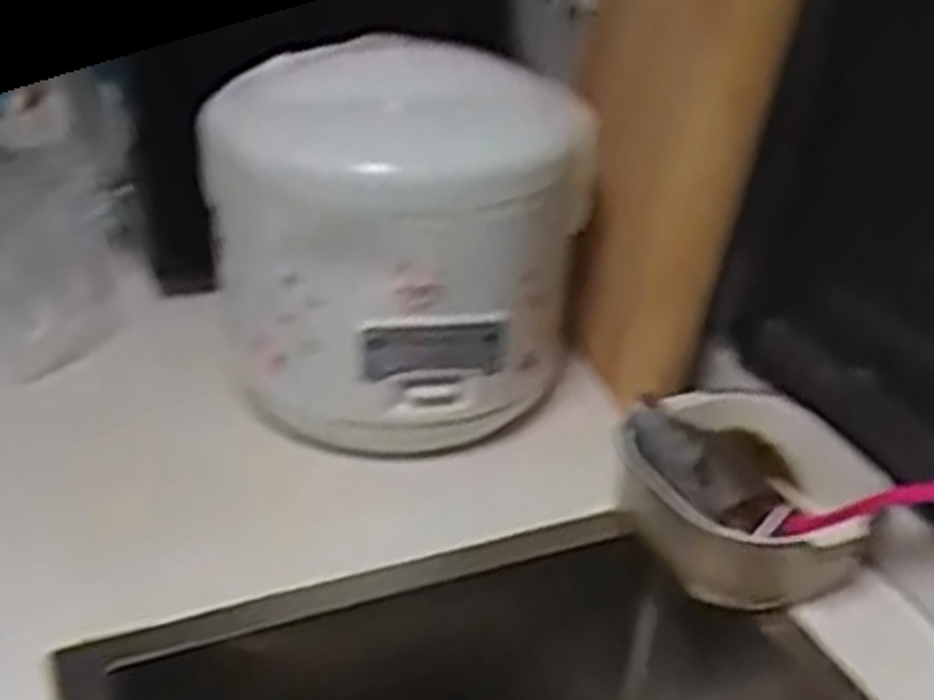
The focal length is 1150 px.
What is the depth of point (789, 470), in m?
0.708
